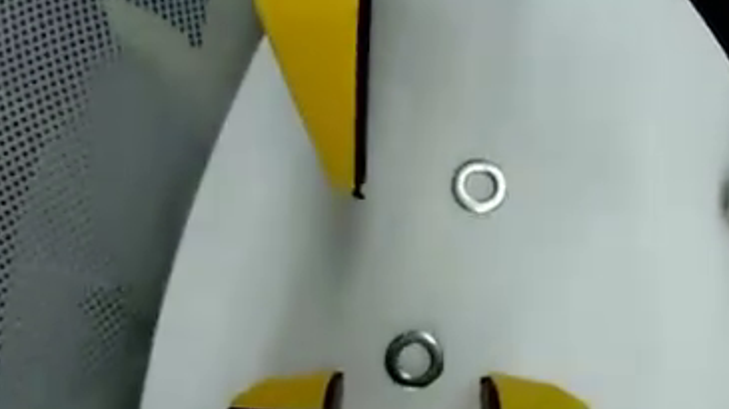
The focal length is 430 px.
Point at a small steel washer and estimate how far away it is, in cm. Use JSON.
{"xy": [412, 338], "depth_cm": 13.2}
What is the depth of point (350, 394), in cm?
12.9
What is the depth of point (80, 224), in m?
0.158
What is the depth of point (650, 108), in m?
0.149
